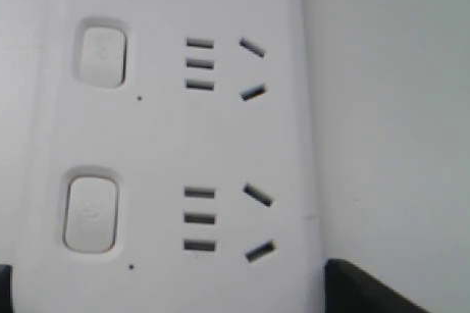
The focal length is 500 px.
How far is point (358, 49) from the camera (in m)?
0.175
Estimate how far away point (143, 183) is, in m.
0.117
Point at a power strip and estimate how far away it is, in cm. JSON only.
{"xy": [170, 248], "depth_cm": 11.3}
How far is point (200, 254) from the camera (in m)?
0.114
